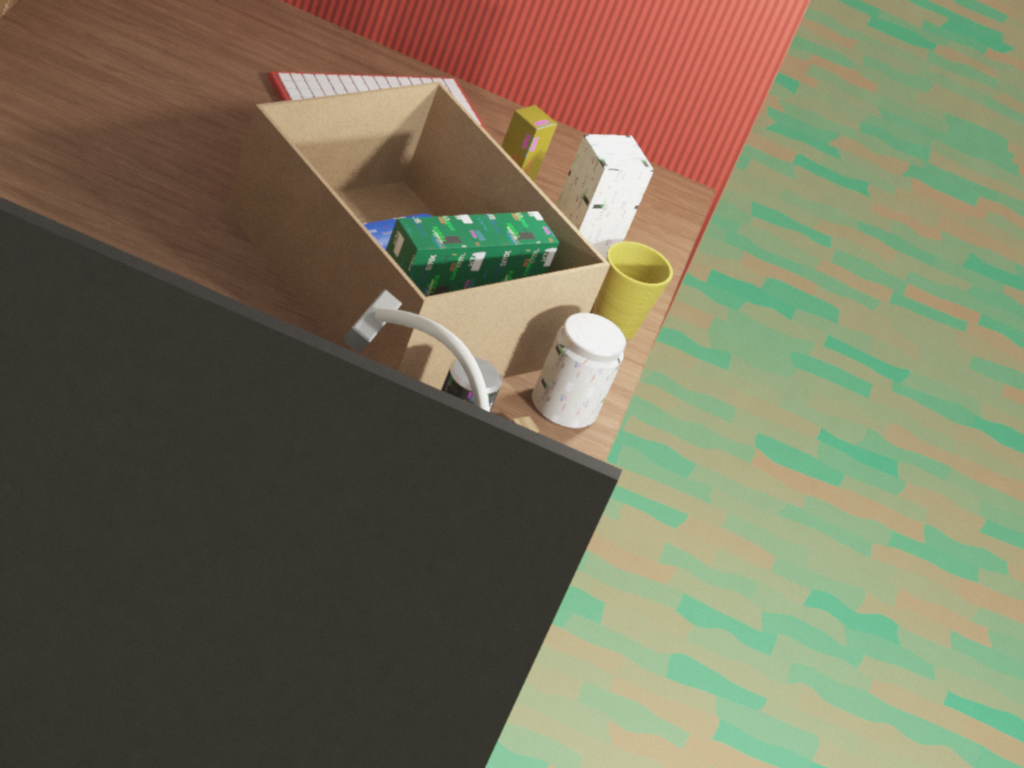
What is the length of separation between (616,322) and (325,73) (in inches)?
24.15

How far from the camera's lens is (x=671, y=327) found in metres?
4.675

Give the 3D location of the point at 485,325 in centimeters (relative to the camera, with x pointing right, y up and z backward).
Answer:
(-3.3, 7.3, -318.3)

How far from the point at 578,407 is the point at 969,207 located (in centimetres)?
233.8

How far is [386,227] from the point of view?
3.340 meters

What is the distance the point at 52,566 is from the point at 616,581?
51.79 inches

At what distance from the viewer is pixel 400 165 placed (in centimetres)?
352.7

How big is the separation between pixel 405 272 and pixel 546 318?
0.199 metres

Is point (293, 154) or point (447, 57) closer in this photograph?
point (293, 154)

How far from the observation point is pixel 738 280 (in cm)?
486.5

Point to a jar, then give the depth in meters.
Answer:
[579, 370], 3.189 meters

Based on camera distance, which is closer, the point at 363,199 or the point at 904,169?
the point at 363,199

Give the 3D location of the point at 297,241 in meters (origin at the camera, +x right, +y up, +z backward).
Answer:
(-0.274, 0.182, -3.259)

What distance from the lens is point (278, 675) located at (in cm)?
298.1

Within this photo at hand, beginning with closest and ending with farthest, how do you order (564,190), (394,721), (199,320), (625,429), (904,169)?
(199,320), (394,721), (564,190), (625,429), (904,169)

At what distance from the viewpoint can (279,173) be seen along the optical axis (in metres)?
3.264

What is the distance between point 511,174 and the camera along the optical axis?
3.369 m

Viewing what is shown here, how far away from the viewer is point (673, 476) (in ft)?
14.241
